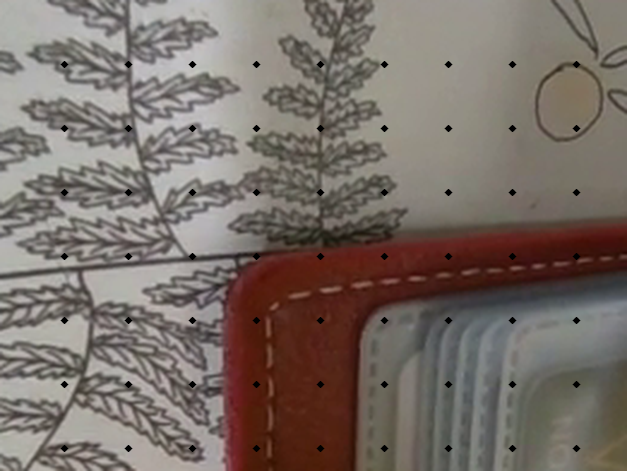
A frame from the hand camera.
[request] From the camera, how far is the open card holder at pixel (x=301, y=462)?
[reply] 8.6 centimetres
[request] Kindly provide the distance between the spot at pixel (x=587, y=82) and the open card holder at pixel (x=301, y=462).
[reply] 4.8 centimetres
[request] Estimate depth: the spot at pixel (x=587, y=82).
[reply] 9.6 centimetres
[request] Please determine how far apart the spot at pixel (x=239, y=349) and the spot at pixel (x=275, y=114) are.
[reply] 2.0 centimetres
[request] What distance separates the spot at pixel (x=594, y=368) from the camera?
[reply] 8.7 centimetres
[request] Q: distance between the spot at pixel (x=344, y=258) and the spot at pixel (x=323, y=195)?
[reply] 0.6 centimetres
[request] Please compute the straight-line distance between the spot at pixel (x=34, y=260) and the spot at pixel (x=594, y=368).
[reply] 5.1 centimetres
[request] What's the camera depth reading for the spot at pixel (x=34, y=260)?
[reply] 7.9 centimetres
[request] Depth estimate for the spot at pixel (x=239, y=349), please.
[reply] 8.2 centimetres
